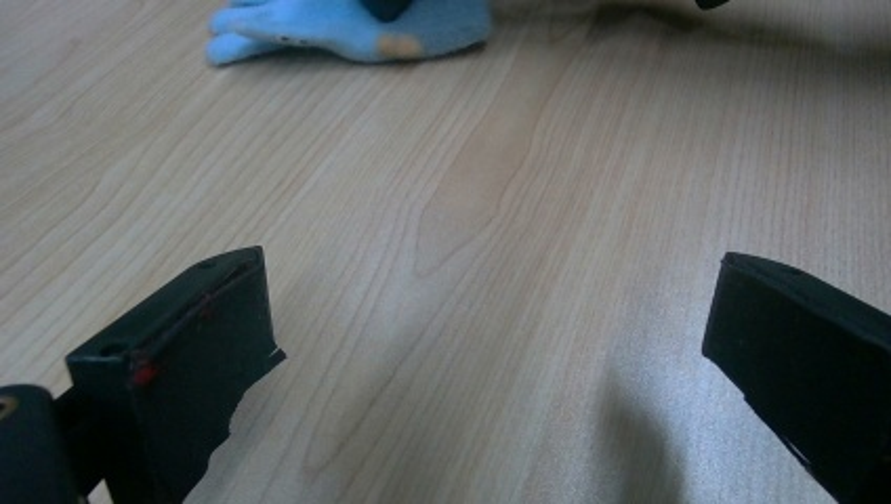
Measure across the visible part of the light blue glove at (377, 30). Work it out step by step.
Actual size ~ 12.6 cm
Edge pixels: (212, 32), (488, 29)
Apparent size = sqrt((488 - 212)**2 + (32 - 29)**2) = 276 px
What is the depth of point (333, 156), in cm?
16.7
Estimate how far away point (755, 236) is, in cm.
13.5
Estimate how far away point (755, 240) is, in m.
0.134
